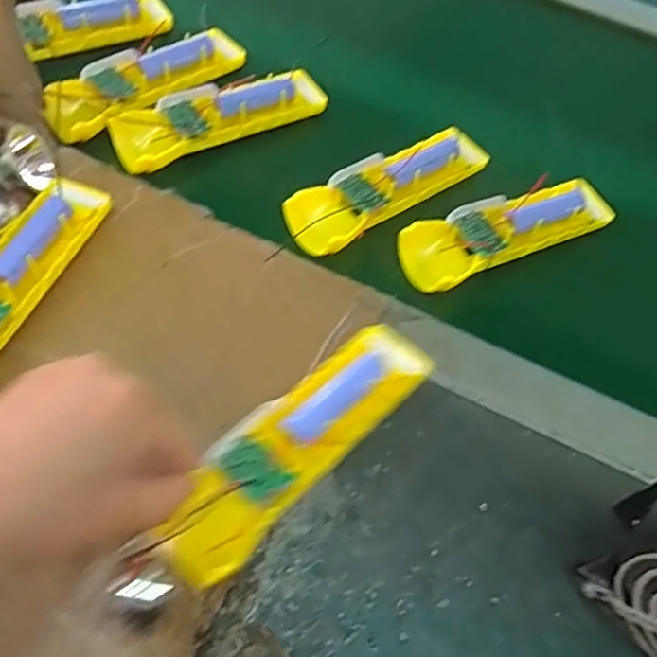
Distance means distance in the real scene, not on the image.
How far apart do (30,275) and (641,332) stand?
42.0cm

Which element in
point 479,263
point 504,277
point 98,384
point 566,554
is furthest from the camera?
point 504,277

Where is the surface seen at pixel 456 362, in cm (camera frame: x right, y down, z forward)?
(7.9, 2.1, 39.0)

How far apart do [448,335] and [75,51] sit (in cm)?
36.4

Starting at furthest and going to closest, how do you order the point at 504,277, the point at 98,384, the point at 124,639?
the point at 504,277, the point at 124,639, the point at 98,384

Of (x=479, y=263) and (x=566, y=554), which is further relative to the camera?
(x=479, y=263)

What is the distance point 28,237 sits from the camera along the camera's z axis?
0.371 m

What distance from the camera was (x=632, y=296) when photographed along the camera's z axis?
46.8 centimetres

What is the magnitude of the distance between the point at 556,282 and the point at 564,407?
0.147m

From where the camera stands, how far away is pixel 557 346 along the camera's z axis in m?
0.497

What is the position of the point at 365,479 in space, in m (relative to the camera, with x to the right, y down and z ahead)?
(0.021, 0.085, 0.354)

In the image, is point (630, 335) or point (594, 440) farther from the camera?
point (630, 335)

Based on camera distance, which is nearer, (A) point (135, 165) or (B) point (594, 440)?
(B) point (594, 440)

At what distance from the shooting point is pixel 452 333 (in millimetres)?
399

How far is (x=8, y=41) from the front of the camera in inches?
15.15

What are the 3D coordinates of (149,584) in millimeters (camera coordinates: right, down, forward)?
(-81, 115, 284)

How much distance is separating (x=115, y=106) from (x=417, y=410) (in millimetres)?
300

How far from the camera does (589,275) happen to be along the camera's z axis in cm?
48.0

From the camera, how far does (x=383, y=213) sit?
0.428 meters

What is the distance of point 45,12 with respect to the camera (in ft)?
1.558

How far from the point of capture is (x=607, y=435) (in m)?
0.364

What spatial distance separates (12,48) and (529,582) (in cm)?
43.5

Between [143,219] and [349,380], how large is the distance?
0.622 feet
